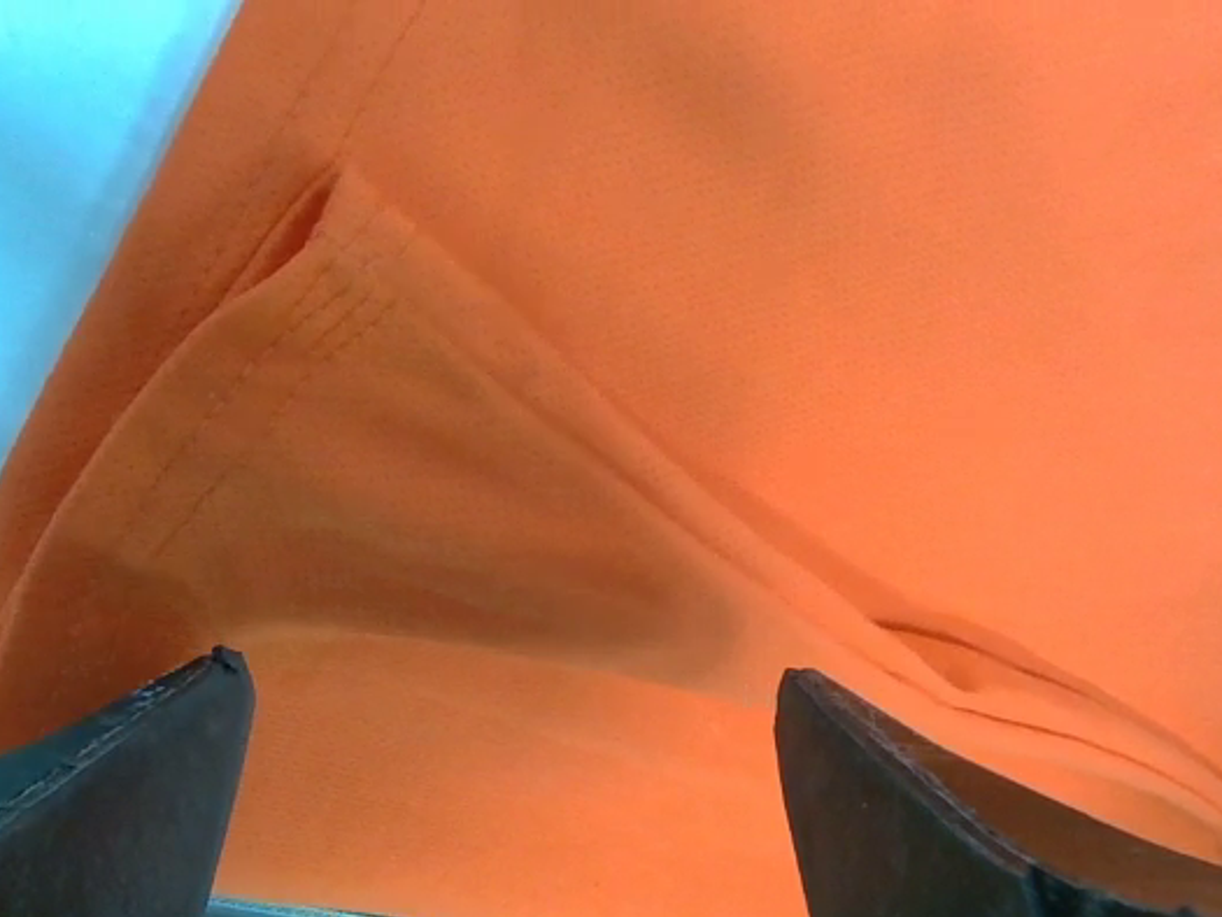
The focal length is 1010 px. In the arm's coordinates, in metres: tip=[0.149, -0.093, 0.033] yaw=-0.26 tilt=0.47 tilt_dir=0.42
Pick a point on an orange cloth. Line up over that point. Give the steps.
Orange cloth: at (680, 347)
Going straight down, the gripper lands at: (463, 603)
Offset right in the image ≈ 0.039 m
Offset up in the image ≈ 0.037 m
Image right, in the arm's axes = (cos(yaw), sin(yaw)) = (cos(-0.26), sin(-0.26)) = (0.966, -0.257)
Image up, in the arm's axes = (-sin(yaw), cos(yaw)) = (0.257, 0.966)
Move = offset right × image right + offset up × image up = 0.039 × (0.966, -0.257) + 0.037 × (0.257, 0.966) = (0.047, 0.026) m
New position = tip + move = (0.149, -0.093) + (0.047, 0.026) = (0.196, -0.067) m
Length of the move = √(0.047² + 0.026²) = 0.054 m
Lined up before the move (within 0.02 m)? 0.054 ≥ 0.02, so no
